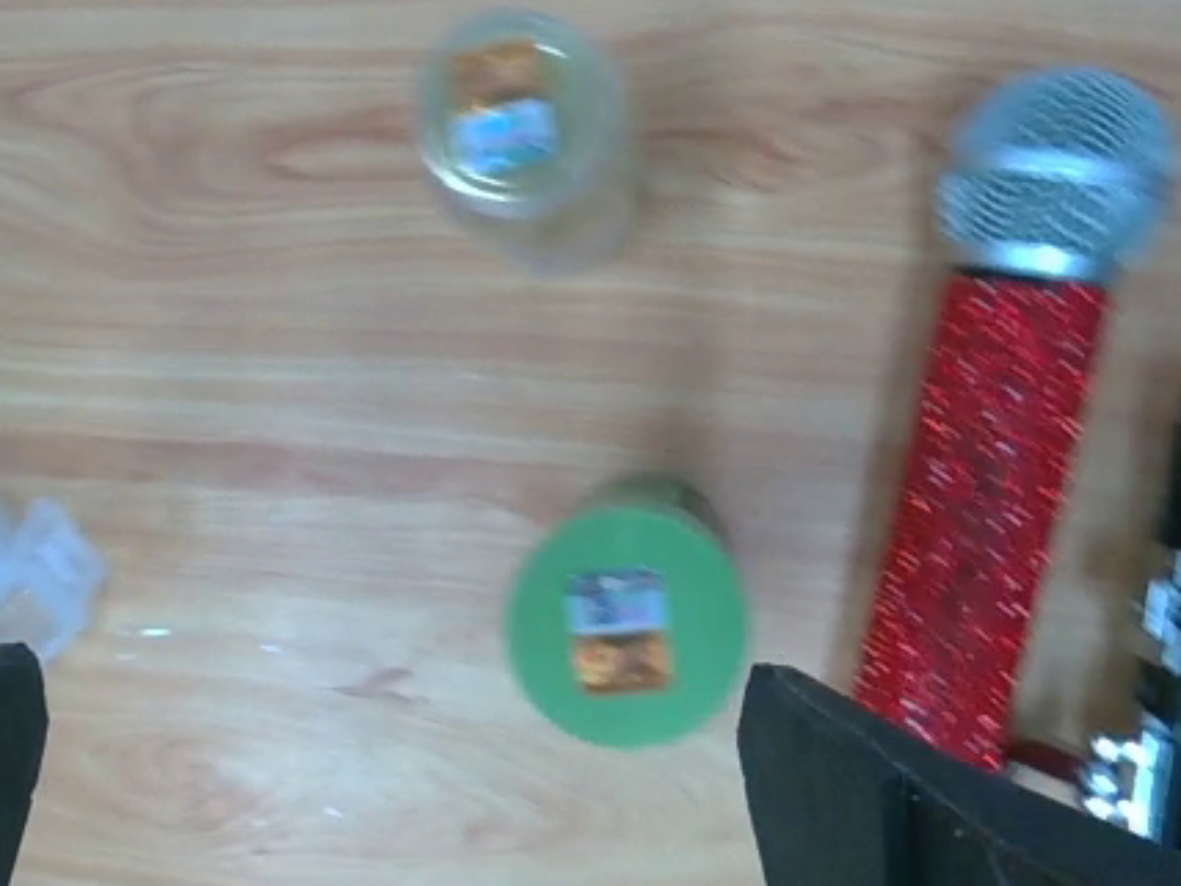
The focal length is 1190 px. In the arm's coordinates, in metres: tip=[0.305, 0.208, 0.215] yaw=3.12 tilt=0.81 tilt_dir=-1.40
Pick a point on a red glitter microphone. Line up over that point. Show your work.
Red glitter microphone: at (1066, 142)
Spot straight below the gripper: (504, 581)
Gap right in the picture ≈ 0.118 m
Gap up in the picture ≈ 0.094 m
Picture right, in the arm's axes = (cos(yaw), sin(yaw)) = (cos(3.12), sin(3.12)) = (-1.000, 0.022)
Picture up, in the arm's axes = (-sin(yaw), cos(yaw)) = (-0.022, -1.000)
Move = gap right × picture right + gap up × picture up = 0.118 × (-1.000, 0.022) + 0.094 × (-0.022, -1.000) = (-0.120, -0.091) m
Target = tip + move = (0.305, 0.208) + (-0.120, -0.091) = (0.185, 0.117) m
Distance to move = √((-0.120)² + (-0.091)²) = 0.151 m
Lined up before moving (within 0.02 m)? 0.151 ≥ 0.02, so no
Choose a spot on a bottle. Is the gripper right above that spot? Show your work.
Bottle: at (528, 147)
Spot straight below the gripper: (504, 581)
Gap right in the picture ≈ 0.004 m
Gap up in the picture ≈ 0.088 m
Picture right, in the arm's axes = (cos(yaw), sin(yaw)) = (cos(3.12), sin(3.12)) = (-1.000, 0.022)
Picture up, in the arm's axes = (-sin(yaw), cos(yaw)) = (-0.022, -1.000)
Move = gap right × picture right + gap up × picture up = 0.004 × (-1.000, 0.022) + 0.088 × (-0.022, -1.000) = (-0.006, -0.088) m
Target = tip + move = (0.305, 0.208) + (-0.006, -0.088) = (0.299, 0.120) m
Distance to move = √((-0.006)² + (-0.088)²) = 0.088 m
Lined up (within 0.02 m)? 0.088 ≥ 0.02, so no
